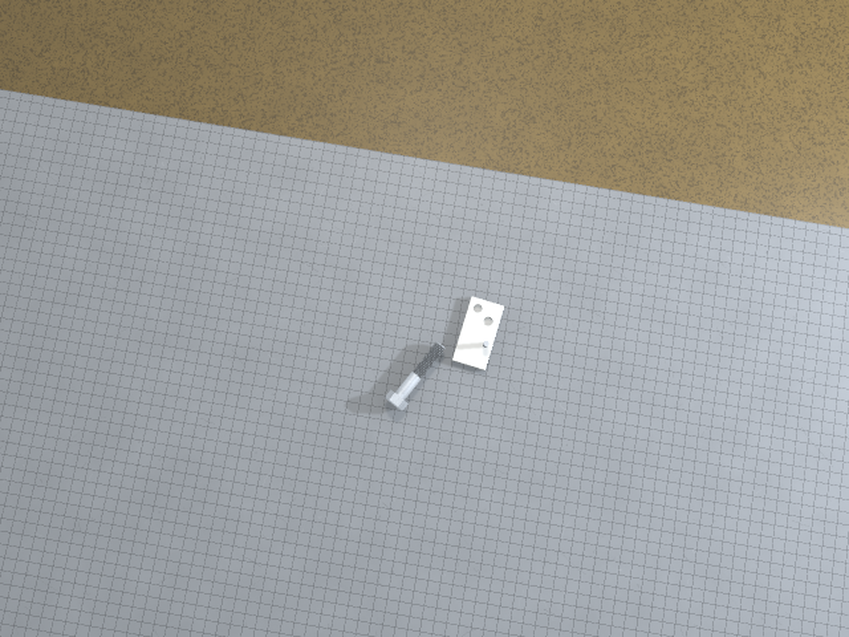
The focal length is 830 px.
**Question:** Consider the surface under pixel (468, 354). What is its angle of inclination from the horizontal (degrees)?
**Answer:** 0

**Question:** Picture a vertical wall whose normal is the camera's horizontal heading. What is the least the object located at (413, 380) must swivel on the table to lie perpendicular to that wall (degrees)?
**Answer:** 38

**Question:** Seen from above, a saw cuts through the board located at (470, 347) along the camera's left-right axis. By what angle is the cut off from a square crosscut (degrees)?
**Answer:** 17

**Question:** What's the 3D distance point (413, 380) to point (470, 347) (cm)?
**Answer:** 9

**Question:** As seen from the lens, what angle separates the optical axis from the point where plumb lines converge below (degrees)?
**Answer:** 8

